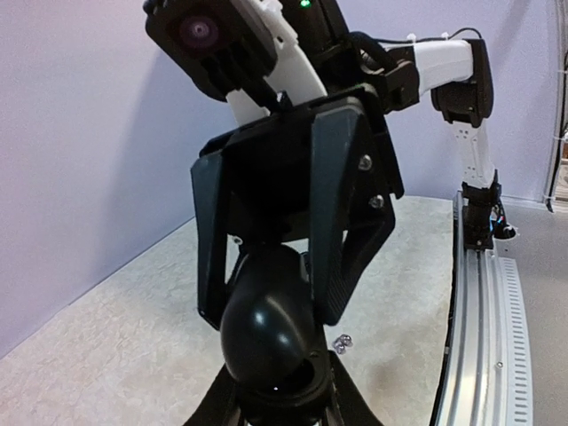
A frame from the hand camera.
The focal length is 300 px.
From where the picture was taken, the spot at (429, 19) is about 631 millimetres away.
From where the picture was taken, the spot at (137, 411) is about 322 millimetres away.
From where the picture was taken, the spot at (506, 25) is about 529 millimetres away.
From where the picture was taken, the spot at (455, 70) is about 315 millimetres away.
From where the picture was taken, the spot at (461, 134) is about 444 millimetres away.
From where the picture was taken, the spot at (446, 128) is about 744 millimetres away.
